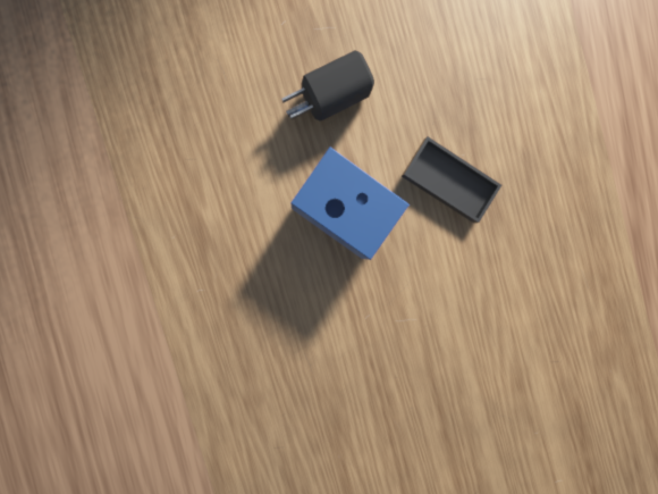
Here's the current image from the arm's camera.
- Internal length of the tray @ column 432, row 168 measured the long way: 0.062 m
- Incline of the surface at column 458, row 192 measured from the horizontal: 0°
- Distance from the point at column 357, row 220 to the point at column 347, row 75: 0.097 m
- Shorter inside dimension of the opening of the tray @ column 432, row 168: 0.028 m
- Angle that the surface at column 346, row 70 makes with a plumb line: 89°
